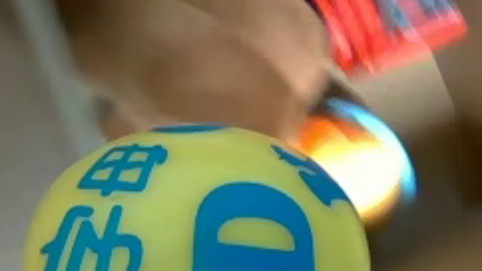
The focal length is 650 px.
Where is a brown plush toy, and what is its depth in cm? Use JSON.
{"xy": [198, 36], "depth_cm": 21.5}
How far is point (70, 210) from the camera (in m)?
0.074
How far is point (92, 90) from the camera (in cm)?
23.2
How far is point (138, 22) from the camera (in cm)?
21.7
